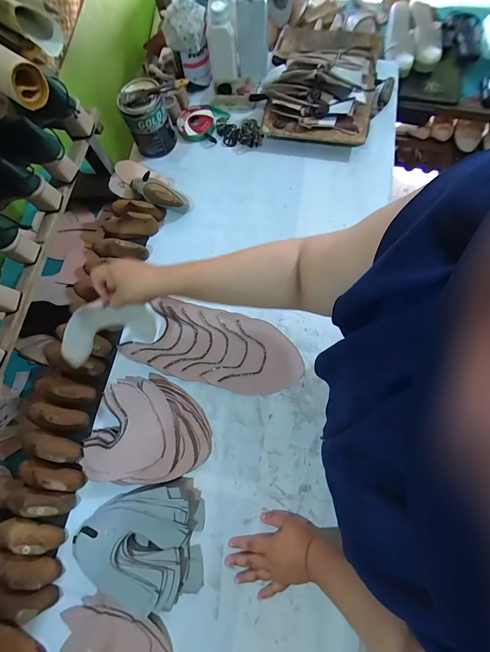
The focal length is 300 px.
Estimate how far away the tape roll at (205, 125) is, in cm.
80.8
